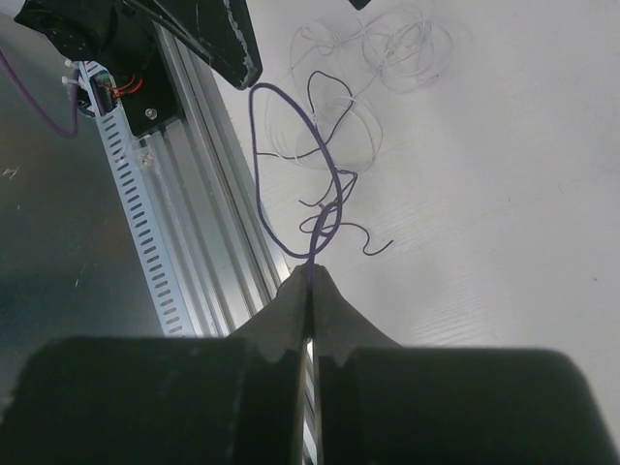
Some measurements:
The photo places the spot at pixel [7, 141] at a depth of 20.1 inches.
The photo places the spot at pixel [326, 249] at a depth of 15.4 inches.
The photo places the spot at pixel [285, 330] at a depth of 3.4 inches.
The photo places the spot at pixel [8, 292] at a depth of 19.0 inches.
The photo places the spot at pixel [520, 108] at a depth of 13.9 inches.
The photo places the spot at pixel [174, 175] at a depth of 17.3 inches.
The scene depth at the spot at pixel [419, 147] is 14.7 inches.
